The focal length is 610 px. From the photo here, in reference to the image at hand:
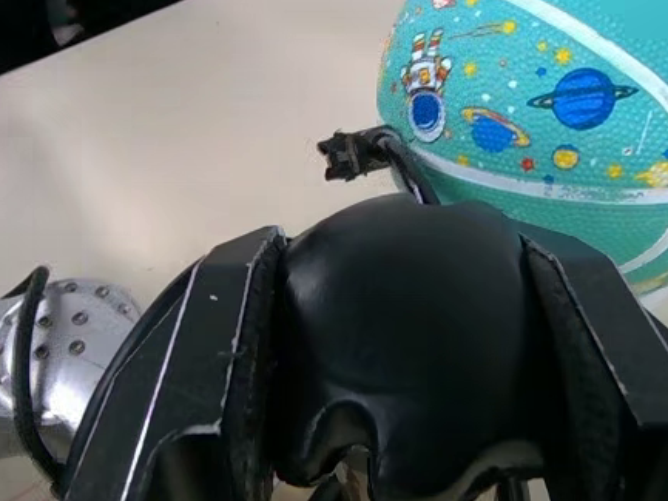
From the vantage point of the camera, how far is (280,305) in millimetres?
79

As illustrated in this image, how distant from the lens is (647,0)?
0.583 ft

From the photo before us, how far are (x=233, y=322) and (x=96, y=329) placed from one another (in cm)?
17.7

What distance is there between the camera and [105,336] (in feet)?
0.727

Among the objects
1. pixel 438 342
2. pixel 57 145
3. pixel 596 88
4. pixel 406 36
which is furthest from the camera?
pixel 57 145

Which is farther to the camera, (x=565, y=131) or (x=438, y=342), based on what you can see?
(x=565, y=131)

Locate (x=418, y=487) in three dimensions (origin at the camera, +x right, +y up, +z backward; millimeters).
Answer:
(9, -25, -64)

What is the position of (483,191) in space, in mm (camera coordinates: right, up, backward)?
(54, 21, -214)

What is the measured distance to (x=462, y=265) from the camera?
0.074m

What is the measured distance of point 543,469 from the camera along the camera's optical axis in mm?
70

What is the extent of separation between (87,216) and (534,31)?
324mm

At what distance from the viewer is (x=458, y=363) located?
67 millimetres

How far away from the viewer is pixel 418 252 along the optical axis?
75 mm

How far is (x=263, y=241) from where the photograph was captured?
8.6cm

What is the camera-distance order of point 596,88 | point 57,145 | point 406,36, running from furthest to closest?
point 57,145
point 406,36
point 596,88

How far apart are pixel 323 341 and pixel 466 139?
0.153 metres

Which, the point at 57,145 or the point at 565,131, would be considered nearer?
the point at 565,131

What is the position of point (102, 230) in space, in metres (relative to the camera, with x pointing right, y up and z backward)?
(-0.152, 0.013, -0.393)

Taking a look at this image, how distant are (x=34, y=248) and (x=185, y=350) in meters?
0.379

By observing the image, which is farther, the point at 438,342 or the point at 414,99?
the point at 414,99

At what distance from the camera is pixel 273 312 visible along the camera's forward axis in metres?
0.079

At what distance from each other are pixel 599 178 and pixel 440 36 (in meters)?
0.074
